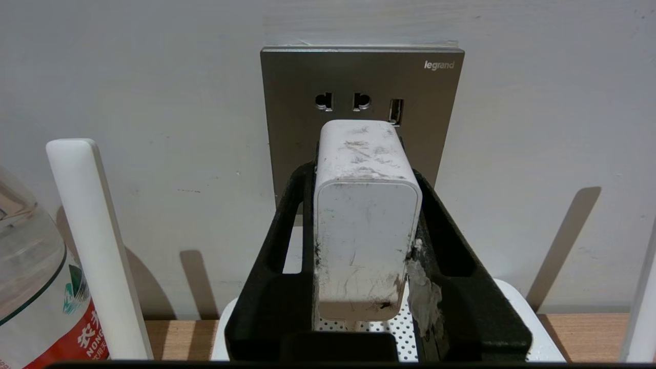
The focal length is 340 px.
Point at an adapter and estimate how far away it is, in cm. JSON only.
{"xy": [367, 220], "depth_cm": 9.4}
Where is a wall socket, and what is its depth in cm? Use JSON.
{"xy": [359, 77], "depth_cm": 15.2}
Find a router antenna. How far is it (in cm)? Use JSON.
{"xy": [92, 246], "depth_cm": 11.5}
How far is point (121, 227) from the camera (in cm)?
19.8
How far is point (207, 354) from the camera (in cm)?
22.3
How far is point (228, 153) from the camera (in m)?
0.177
